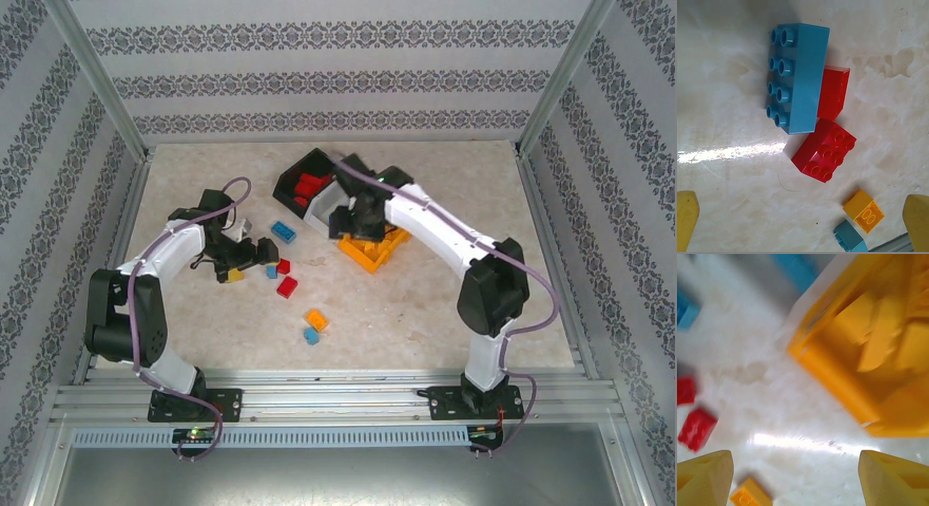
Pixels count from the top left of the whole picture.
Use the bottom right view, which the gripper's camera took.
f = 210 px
Q1. I need the approach-axis distance from the fingertips to the orange-yellow plastic bin @ (x=836, y=377). Give it in millimeters. Use a full sentence.
A1. Moving straight along its axis, the tool tip reaches the level of the orange-yellow plastic bin @ (x=836, y=377) after 97 millimeters.

Q2. Could you tell me how far to the left or right the orange-yellow plastic bin @ (x=836, y=377) is from the fingers (millimeters)? Use a full sentence.
A2. The left-right offset of the orange-yellow plastic bin @ (x=836, y=377) with respect to the end effector is 37 millimeters right.

